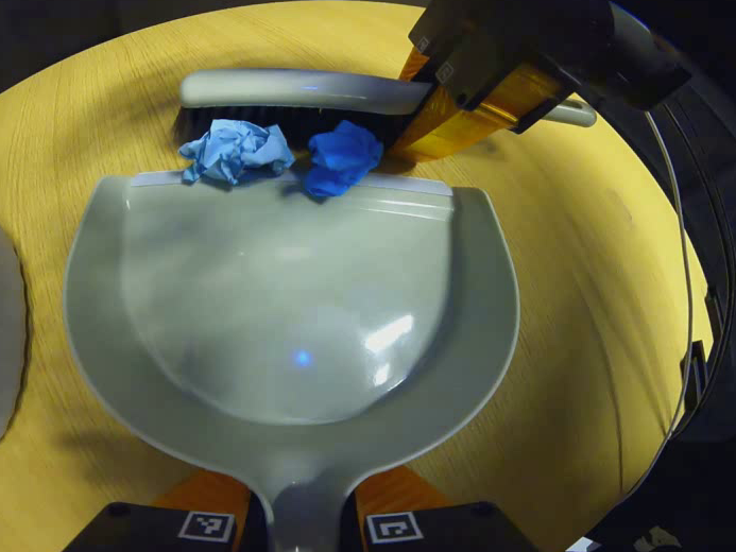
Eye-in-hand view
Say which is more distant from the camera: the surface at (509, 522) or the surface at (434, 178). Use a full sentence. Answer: Comparing how far the surface at (509, 522) and the surface at (434, 178) are from the camera, the farther is the surface at (434, 178).
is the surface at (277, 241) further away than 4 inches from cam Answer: Yes.
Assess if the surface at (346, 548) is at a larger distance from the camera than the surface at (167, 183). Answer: No.
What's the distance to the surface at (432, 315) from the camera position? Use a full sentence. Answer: The surface at (432, 315) sits 6.4 inches from the camera.
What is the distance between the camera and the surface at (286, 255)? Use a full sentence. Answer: Along the camera's viewing axis, the surface at (286, 255) is 6.0 inches out.
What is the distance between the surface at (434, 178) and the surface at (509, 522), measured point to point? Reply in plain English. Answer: Straight-line distance, the surface at (434, 178) to the surface at (509, 522): 7.9 inches.
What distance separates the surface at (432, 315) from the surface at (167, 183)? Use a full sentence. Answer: Going straight from the surface at (432, 315) to the surface at (167, 183) covers 5.9 inches.
